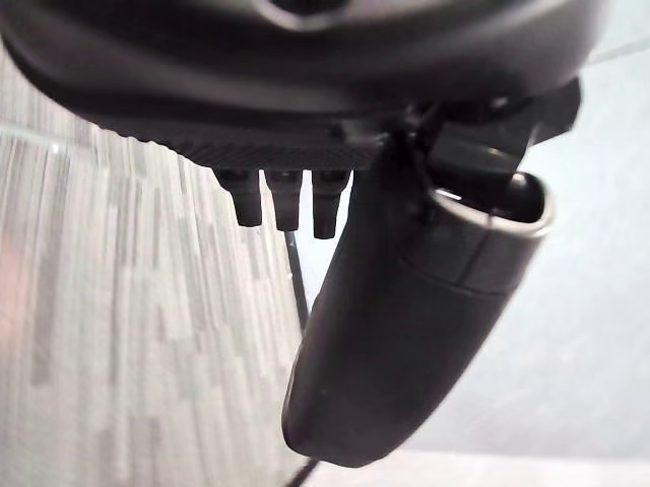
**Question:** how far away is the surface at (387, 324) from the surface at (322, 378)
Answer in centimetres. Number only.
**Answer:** 3.1

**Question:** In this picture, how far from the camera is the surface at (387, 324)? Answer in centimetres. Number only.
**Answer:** 6.9

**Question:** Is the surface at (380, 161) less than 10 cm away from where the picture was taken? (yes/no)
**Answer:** yes

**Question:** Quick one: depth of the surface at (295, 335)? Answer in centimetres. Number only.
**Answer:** 133.4

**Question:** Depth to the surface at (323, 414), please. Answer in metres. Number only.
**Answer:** 0.093

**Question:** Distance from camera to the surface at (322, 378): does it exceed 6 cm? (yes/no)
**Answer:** yes

